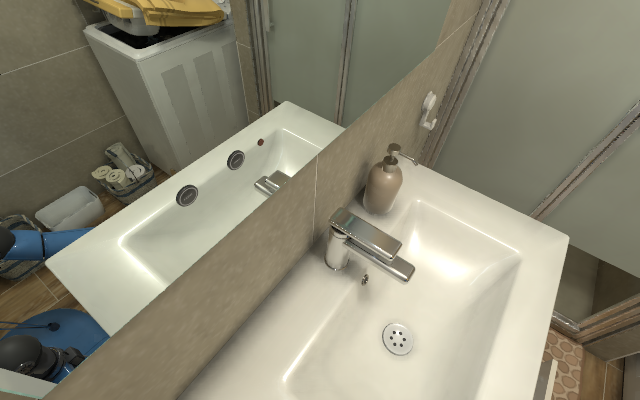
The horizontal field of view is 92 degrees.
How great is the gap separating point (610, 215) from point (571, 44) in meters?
0.577

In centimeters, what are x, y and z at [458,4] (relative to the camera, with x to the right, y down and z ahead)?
(30.3, -42.8, 67.3)

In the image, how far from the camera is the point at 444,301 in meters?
0.671

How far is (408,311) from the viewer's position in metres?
0.657

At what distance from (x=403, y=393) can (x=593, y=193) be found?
36.60 inches

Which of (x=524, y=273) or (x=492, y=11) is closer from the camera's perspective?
(x=524, y=273)

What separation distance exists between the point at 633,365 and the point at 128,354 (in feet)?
6.020

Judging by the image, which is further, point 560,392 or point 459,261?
point 560,392

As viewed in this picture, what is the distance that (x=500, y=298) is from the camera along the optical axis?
61.6 centimetres

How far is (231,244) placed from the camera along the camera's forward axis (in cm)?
38.0

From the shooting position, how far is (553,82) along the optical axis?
2.876 ft

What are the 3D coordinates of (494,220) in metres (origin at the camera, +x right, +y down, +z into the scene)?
(0.407, 0.048, 0.717)

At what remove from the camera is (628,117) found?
0.817 m

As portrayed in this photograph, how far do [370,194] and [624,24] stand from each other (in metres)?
0.734

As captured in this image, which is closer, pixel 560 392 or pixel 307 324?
pixel 307 324

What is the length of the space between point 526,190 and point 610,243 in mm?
314

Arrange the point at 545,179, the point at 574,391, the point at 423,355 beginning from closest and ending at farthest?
the point at 423,355
the point at 545,179
the point at 574,391

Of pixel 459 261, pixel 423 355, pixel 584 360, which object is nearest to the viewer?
pixel 423 355

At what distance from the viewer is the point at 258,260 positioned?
0.468 metres

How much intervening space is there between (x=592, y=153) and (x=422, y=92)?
22.83 inches

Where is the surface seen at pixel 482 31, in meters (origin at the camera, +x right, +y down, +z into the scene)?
(0.468, -0.486, 0.885)

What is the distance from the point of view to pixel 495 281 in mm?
665

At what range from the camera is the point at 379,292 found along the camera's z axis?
2.219 feet
